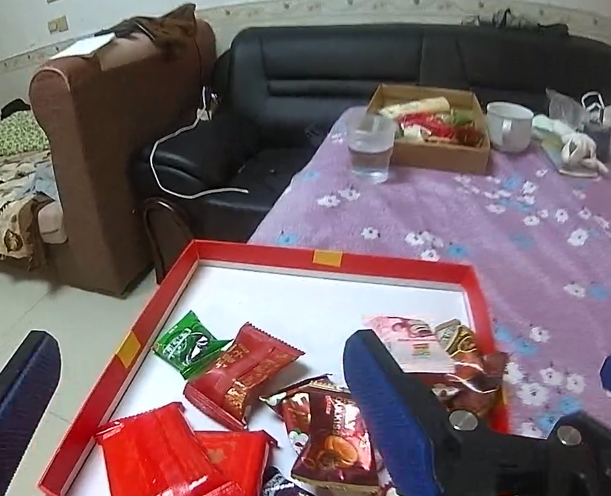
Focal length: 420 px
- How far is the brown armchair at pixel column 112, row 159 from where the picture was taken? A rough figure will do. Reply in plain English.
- The z-distance from the camera to the brown armchair at pixel column 112, row 159 is 127 cm.
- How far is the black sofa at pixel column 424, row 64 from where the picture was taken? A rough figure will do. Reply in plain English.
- The z-distance from the camera to the black sofa at pixel column 424, row 64 is 146 cm.
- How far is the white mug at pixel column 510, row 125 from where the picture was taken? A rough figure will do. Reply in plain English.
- The z-distance from the camera to the white mug at pixel column 510, row 125 is 58 cm.
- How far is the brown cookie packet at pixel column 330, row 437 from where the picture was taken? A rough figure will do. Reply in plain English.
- The z-distance from the camera to the brown cookie packet at pixel column 330, row 437 is 21 cm.
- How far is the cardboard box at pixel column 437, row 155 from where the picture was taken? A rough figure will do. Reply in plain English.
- The z-distance from the camera to the cardboard box at pixel column 437, row 155 is 57 cm.
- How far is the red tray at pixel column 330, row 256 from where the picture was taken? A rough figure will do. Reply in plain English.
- The z-distance from the camera to the red tray at pixel column 330, row 256 is 37 cm.
